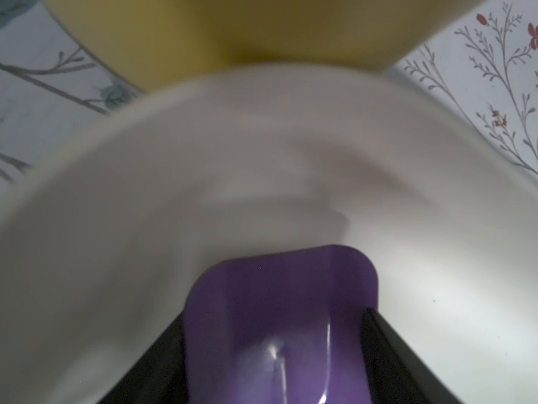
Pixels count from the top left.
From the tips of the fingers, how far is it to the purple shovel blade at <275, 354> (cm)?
Roughly 2.3 cm.

